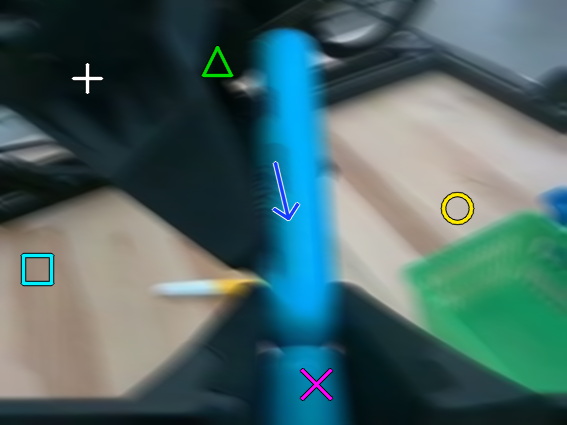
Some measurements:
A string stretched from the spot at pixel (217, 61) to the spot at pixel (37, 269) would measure 34.5 cm.
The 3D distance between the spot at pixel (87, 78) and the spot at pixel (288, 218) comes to 6.4 cm.
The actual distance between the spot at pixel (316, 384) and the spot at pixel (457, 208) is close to 36.8 cm.
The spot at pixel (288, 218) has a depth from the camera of 10.5 cm.
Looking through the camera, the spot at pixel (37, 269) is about 41.9 cm away.
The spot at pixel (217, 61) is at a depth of 16.7 cm.
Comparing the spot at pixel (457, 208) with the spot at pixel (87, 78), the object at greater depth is the spot at pixel (457, 208).
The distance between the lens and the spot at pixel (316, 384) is 8.9 cm.
